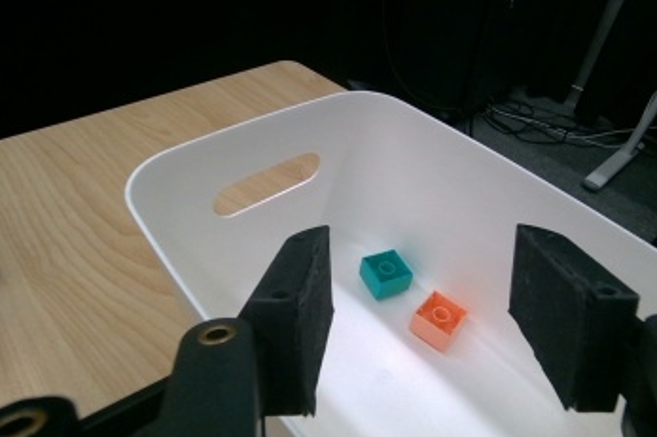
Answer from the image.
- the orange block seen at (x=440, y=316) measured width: 30 mm.
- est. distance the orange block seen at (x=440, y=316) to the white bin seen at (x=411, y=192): 96 mm.
